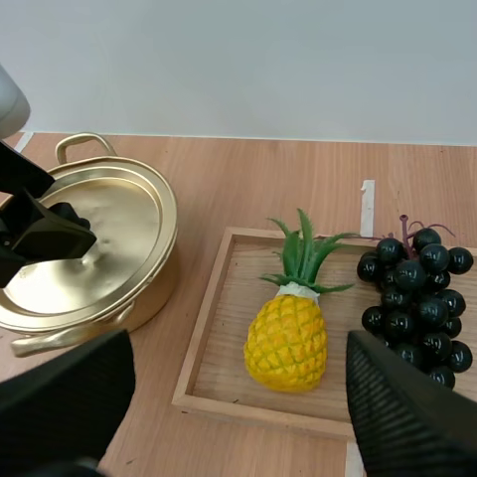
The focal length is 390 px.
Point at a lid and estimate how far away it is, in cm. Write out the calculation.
Location: (126, 201)
Opposite edges: (26, 331), (144, 164)
Size in pixels = √((144 - 26)² + (331 - 164)²) = 204 px
Real size ≈ 16.3 cm
Depth = focal length × real size / size in pixels = 390 × 16.3 / 204 = 31.2 cm
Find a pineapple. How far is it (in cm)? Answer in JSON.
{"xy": [285, 347], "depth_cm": 24.7}
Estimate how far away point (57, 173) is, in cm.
35.1
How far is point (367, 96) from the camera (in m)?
0.387
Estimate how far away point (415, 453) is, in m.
0.069
